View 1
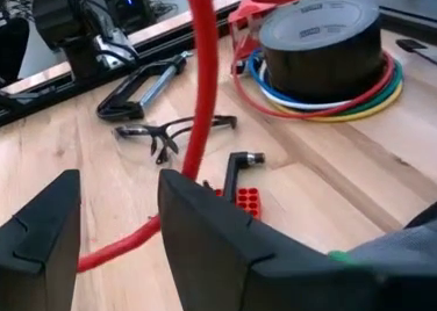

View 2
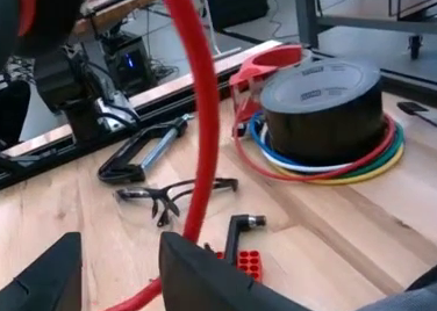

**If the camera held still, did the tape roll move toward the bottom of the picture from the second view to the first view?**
No.

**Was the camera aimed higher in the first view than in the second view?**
No.

